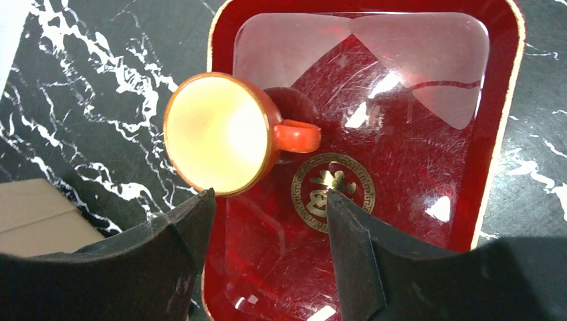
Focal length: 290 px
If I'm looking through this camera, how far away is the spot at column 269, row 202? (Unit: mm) ~208 millimeters
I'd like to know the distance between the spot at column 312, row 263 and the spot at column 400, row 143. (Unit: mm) ~102 millimeters
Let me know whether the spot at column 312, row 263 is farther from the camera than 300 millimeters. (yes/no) no
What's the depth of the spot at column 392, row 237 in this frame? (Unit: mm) ~85 millimeters
